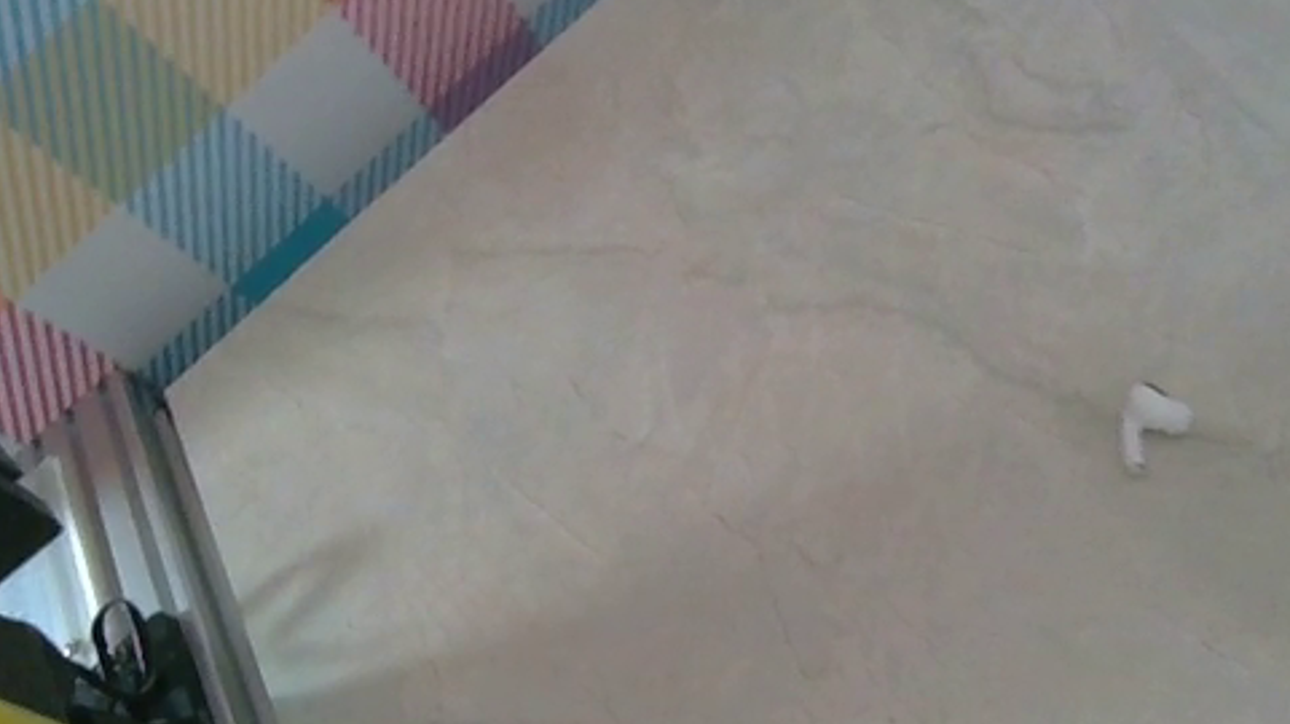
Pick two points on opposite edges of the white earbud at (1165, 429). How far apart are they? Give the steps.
Physical size: about 2.3 cm
Opposite edges: (1122, 429), (1189, 429)
Size in the image = 1189 - 1122 = 67 px
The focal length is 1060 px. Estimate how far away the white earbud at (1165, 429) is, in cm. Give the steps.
Depth = focal length * physical size / size in the image = 1060 * 2.3 / 67 = 36.4 cm
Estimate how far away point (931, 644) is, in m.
0.385
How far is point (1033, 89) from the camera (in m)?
0.471
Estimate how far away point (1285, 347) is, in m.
0.376
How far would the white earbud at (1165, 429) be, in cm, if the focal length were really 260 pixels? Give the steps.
Depth = focal length * physical size / size in the image = 260 * 2.3 / 67 = 8.9 cm
